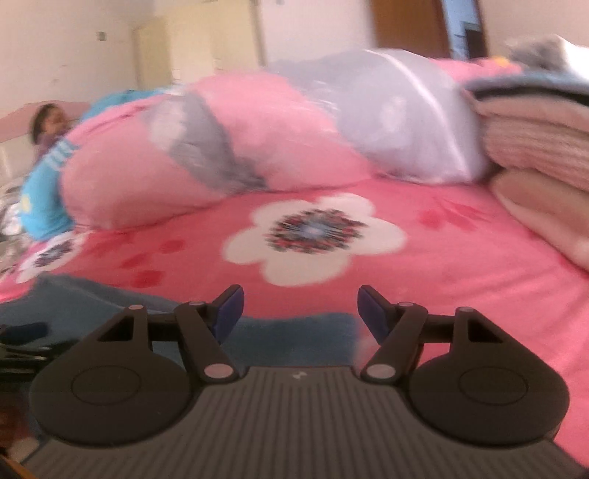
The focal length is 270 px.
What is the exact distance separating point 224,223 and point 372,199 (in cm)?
25.3

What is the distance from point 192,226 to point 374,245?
1.034ft

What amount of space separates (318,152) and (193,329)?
399 mm

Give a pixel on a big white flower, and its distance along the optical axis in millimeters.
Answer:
(313, 235), 372 millimeters

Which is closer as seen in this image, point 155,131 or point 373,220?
point 373,220

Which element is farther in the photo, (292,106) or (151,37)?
(151,37)

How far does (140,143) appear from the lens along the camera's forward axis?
46.5 centimetres

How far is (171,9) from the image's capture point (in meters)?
1.794

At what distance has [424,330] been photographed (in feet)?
0.278

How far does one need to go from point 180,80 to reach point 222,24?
0.551 meters

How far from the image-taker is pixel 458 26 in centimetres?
185.9

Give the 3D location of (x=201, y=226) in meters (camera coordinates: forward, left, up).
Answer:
(0.459, 0.171, 0.001)

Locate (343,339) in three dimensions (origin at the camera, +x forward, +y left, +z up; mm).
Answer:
(171, -29, -75)

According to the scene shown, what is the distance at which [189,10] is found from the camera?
152.3 cm

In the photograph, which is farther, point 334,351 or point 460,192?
point 460,192

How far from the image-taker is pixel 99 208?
46.1 centimetres

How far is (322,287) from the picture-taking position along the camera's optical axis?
0.877 ft

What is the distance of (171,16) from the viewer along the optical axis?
1523 millimetres
